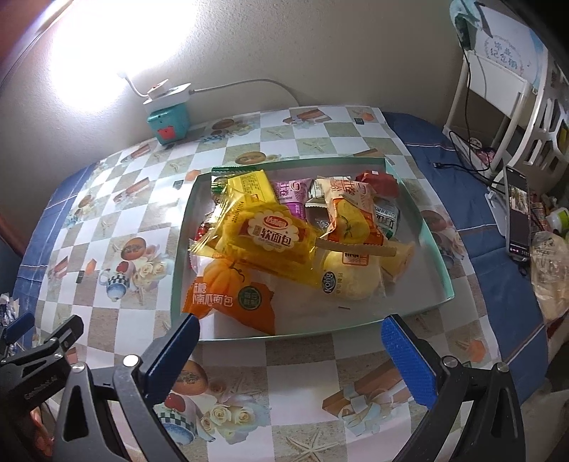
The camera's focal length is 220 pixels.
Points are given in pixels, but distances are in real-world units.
The straight-line distance between pixel (400, 211) and pixel (142, 137) is 63.8 cm.
The camera's distance to pixel (195, 394) comes out to 17.1 cm.
When pixel (428, 168) and pixel (261, 130) are compared by distance to the camera, the closer is pixel (428, 168).
The actual distance between pixel (261, 130) and pixel (428, 168) is close to 34.3 cm.
As far as I can tell, pixel (316, 292) is 22.5 cm from the camera.
The camera depth at pixel (142, 137) is 44.4 cm.
As far as I can tell, pixel (400, 211) is 27.2 cm from the camera.
